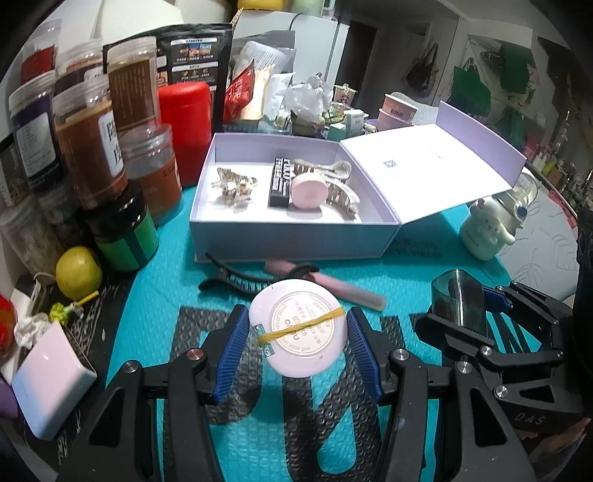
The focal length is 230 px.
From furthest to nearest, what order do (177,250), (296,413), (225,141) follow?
(225,141) → (177,250) → (296,413)

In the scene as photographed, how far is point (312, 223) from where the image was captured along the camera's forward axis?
21.2 cm

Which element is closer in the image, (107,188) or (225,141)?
(107,188)

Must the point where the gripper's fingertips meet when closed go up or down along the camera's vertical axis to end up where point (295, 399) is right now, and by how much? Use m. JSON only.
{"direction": "down", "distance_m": 0.084}

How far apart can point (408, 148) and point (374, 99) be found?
3.206 m

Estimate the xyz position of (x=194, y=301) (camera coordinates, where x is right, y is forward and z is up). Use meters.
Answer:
(-0.095, 0.196, -0.047)

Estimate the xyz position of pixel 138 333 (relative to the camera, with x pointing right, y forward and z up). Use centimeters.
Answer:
(-14.2, 16.1, -7.5)

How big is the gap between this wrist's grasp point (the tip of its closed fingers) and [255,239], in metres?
0.103

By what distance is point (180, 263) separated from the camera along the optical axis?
0.723 feet

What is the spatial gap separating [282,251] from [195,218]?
95 mm

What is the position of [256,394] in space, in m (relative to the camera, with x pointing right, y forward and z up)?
(-0.030, 0.152, -0.113)

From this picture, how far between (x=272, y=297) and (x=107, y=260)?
0.653 ft

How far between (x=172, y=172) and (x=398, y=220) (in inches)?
10.68

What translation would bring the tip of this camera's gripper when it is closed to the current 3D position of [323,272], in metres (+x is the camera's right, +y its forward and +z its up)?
(0.031, 0.116, 0.011)

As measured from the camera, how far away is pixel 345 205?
1.026 feet

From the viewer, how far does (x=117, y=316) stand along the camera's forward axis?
16.7 centimetres

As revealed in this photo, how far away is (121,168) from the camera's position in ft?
0.526

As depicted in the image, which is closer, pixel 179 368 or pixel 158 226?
pixel 179 368

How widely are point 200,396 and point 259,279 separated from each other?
146 millimetres

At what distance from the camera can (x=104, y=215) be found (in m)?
0.150

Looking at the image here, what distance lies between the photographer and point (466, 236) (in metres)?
0.332

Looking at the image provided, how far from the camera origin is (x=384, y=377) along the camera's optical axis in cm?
6.7

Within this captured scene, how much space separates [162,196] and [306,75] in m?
0.981

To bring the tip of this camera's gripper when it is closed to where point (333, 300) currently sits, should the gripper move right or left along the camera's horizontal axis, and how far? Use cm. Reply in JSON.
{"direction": "right", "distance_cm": 2.1}

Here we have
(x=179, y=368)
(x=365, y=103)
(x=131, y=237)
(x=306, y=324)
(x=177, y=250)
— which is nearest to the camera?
(x=179, y=368)

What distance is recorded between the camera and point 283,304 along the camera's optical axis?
0.391 feet
